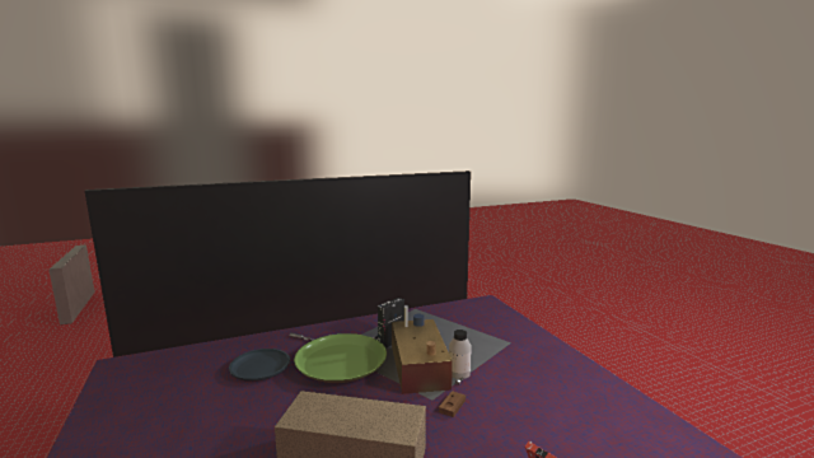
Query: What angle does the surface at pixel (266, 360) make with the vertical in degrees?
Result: 88 deg
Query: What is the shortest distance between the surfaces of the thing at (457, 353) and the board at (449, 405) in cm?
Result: 6.8 cm
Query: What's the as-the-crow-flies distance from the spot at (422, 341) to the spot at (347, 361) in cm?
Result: 19.2 cm
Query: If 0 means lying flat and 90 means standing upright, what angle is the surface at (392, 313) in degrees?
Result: 89 deg
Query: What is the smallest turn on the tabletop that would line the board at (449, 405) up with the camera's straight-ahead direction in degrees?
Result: 29 deg
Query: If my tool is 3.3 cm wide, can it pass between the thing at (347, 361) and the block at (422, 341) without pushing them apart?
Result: no
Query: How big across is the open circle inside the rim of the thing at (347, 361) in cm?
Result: 21.2 cm
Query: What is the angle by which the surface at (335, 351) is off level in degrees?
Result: 1 deg
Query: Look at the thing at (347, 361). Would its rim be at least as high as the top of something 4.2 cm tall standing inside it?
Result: no
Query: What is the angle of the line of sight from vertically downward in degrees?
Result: 76 deg
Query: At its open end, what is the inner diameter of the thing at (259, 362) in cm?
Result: 12.8 cm
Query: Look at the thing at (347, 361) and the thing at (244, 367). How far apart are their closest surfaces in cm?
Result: 1.7 cm
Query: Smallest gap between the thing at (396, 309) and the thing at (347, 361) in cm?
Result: 1.0 cm
